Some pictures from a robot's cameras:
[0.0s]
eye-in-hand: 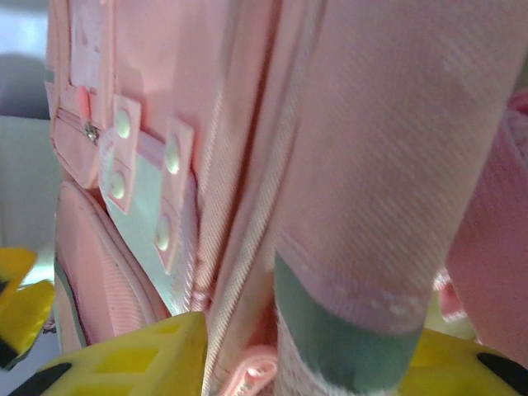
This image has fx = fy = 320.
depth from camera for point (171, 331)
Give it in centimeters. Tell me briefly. From where the picture was taken, point (171, 331) is about 7.8 centimeters away.
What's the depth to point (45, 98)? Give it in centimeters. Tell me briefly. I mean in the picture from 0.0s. Measured from the camera, point (45, 98) is 46.8 centimeters away.
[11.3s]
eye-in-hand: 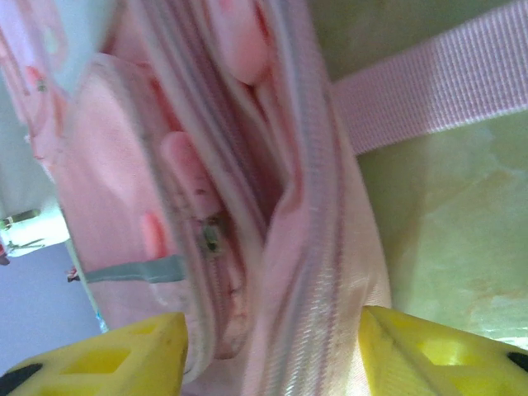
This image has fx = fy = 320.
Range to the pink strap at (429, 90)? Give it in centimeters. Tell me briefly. In camera coordinates, the pink strap at (429, 90) has a depth of 9.5 centimeters.
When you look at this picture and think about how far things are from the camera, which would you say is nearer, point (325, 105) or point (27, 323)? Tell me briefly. Between point (325, 105) and point (27, 323), the one closer to the camera is point (325, 105).
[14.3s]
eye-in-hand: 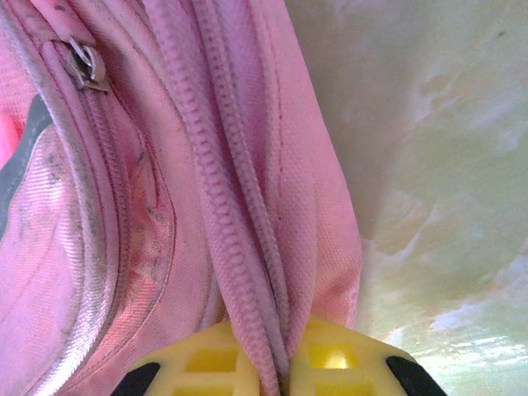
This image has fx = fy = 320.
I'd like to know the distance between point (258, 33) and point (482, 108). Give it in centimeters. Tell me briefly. In the real scene, point (258, 33) and point (482, 108) are separated by 6.1 centimeters, point to point.
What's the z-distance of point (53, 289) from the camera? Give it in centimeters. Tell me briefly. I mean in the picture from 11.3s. Seen from the camera, point (53, 289) lies at a depth of 66.8 centimeters.
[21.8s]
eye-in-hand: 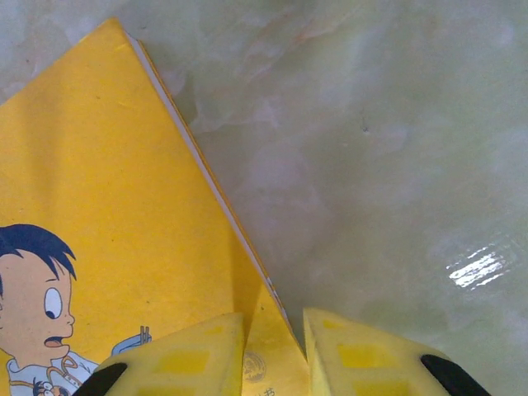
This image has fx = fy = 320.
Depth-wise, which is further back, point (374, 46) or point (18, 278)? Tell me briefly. Of point (374, 46) and point (18, 278), the one with the larger depth is point (18, 278).
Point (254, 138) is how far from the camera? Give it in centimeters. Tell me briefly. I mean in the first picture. Point (254, 138) is at a depth of 9.5 centimeters.
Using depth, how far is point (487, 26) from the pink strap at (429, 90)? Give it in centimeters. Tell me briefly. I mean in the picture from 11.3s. Straight-line distance, point (487, 26) to the pink strap at (429, 90): 2.0 centimeters.
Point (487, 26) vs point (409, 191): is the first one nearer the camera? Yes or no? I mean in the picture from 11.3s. yes
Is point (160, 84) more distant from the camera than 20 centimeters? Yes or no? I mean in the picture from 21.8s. no
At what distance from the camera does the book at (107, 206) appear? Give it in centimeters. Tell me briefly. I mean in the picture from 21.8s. The camera sees the book at (107, 206) at a depth of 9.5 centimeters.
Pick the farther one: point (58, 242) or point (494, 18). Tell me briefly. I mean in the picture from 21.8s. Between point (58, 242) and point (494, 18), the one lying at greater depth is point (58, 242).
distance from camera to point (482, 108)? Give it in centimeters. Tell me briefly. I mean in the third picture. Point (482, 108) has a depth from the camera of 8.3 centimeters.
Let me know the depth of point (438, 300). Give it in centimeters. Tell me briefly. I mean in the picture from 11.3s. The estimated depth of point (438, 300) from the camera is 11.3 centimeters.
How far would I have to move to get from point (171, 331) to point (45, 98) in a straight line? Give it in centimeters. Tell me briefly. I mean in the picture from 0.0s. The direct distance between point (171, 331) and point (45, 98) works out to 52.5 centimeters.
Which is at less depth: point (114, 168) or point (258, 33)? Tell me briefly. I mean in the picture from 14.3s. Looking at point (114, 168) and point (258, 33), what sits nearer the lens is point (258, 33).
